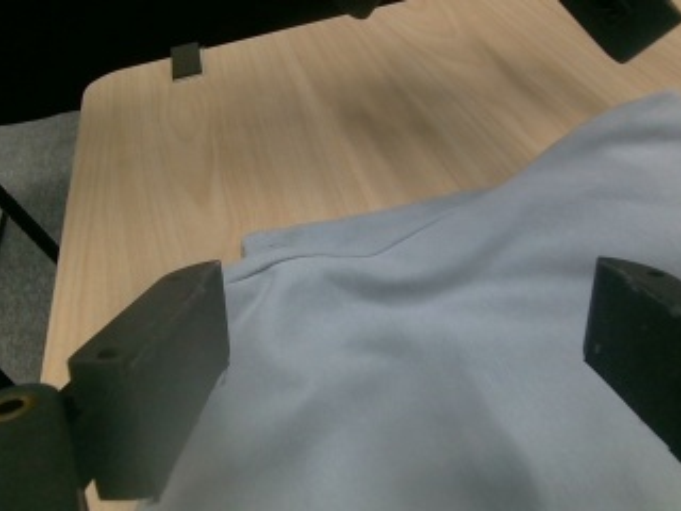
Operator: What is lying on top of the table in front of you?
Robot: A greyish-blue cloth is lying on the table.
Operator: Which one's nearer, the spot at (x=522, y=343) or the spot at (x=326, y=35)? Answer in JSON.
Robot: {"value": "spot at (x=522, y=343)"}
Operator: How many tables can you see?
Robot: Just one
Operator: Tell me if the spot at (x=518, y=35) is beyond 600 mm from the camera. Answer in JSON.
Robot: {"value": false}
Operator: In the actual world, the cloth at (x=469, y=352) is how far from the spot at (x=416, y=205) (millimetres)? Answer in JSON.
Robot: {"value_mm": 77}
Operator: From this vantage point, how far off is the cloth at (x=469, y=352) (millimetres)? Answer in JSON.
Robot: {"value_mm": 165}
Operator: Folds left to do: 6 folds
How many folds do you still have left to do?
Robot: 6 folds
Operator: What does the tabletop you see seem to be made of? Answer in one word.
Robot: Wood
